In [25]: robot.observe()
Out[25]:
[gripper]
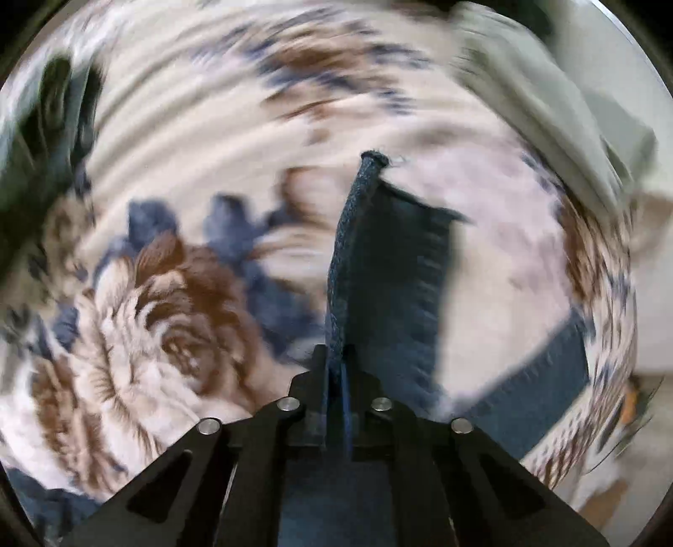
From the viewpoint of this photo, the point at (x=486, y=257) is 202 mm away.
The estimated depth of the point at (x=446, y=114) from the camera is 225 mm.
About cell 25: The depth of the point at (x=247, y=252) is 161 mm.
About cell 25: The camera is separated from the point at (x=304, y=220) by 171 mm.
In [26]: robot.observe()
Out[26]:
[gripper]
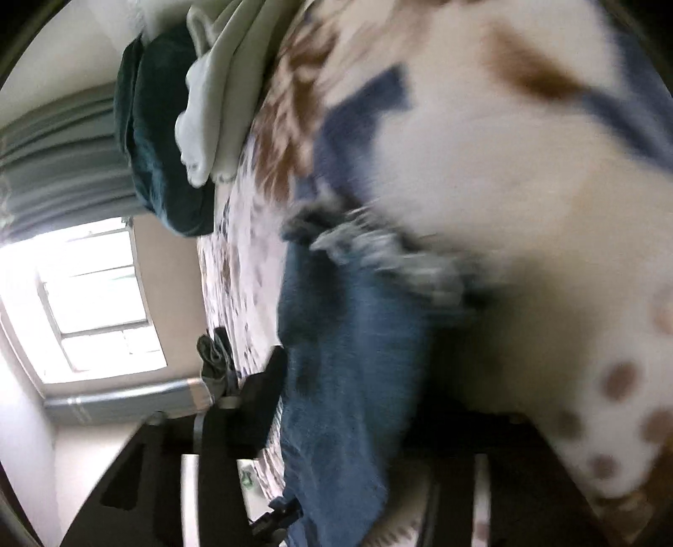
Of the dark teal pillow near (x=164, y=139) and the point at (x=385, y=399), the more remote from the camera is the dark teal pillow near (x=164, y=139).
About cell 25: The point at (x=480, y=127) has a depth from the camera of 233 mm.
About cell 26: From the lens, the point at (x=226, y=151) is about 256 mm away.
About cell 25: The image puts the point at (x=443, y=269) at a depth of 188 mm.
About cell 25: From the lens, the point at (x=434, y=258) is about 188 mm away.
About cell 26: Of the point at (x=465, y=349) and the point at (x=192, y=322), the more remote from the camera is the point at (x=192, y=322).
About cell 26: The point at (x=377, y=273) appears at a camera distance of 75 mm.
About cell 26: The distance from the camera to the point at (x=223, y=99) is 192 mm.
